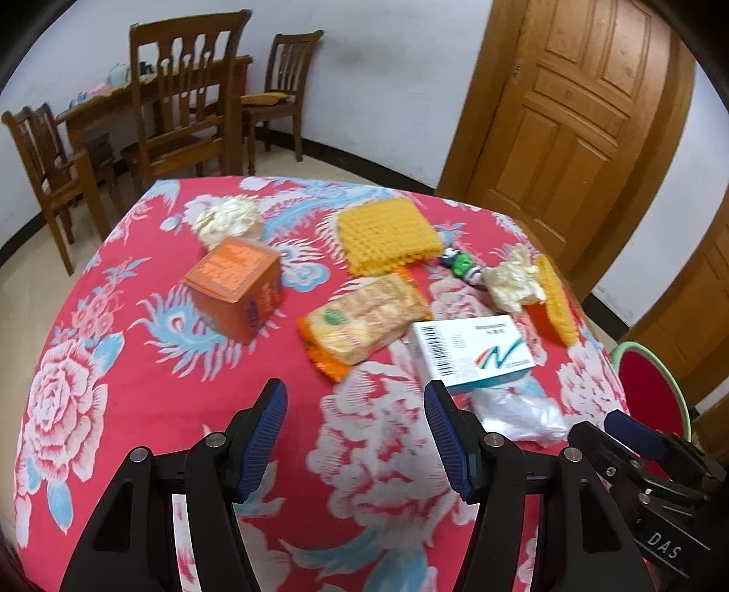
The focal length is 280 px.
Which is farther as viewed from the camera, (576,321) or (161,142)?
(161,142)

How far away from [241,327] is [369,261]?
11.3cm

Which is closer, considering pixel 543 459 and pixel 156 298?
pixel 543 459

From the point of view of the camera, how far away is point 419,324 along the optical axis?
18.4 cm

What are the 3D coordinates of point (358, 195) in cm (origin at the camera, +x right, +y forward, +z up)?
(0.0, 32.5, 14.3)

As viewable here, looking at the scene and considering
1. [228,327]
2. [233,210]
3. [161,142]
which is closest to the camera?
[228,327]

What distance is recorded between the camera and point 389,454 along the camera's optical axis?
5.70 inches

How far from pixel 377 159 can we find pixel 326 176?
0.316 m

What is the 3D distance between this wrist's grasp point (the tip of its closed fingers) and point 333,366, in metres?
0.034

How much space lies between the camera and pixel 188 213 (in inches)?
10.12

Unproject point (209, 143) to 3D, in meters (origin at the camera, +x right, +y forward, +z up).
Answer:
(-0.554, 0.801, 0.623)

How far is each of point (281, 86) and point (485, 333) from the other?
1.915 meters

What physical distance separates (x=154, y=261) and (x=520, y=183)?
64.13 inches

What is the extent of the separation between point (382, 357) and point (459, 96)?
1.371m

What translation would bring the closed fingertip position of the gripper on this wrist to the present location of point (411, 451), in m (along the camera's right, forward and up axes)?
(0.031, 0.017, -0.047)

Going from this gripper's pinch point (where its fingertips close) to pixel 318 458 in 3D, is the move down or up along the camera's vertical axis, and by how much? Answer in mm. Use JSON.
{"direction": "down", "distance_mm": 45}

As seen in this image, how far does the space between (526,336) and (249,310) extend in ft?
0.738

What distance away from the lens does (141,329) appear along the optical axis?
6.42 inches

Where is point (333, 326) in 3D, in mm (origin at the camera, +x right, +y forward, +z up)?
(-15, 169, -9)

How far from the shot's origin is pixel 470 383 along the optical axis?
164 millimetres

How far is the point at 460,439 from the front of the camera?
0.077 m

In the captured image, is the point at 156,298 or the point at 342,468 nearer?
the point at 342,468

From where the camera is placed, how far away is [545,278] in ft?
0.729

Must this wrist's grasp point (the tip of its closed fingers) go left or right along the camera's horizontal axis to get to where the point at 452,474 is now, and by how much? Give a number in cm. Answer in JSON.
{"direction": "right", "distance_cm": 3.0}

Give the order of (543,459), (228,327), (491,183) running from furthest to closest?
(491,183) → (228,327) → (543,459)

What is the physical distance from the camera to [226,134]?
2.750ft

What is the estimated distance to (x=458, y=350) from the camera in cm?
17.4
